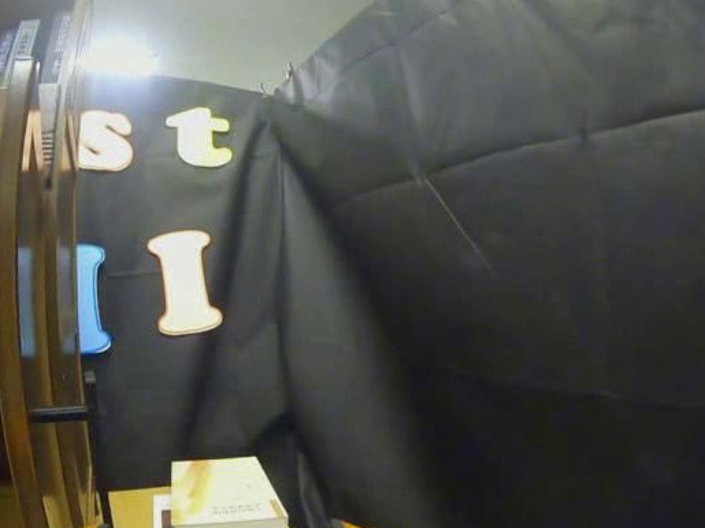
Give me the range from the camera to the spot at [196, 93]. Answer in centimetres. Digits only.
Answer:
138.7
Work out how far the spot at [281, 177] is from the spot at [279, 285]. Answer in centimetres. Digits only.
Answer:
39.0
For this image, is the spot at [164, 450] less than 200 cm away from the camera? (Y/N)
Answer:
Y
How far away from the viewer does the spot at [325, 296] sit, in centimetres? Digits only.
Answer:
107.6
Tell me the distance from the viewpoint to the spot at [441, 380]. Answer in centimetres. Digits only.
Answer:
75.9
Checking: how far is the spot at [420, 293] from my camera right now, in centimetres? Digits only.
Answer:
80.2
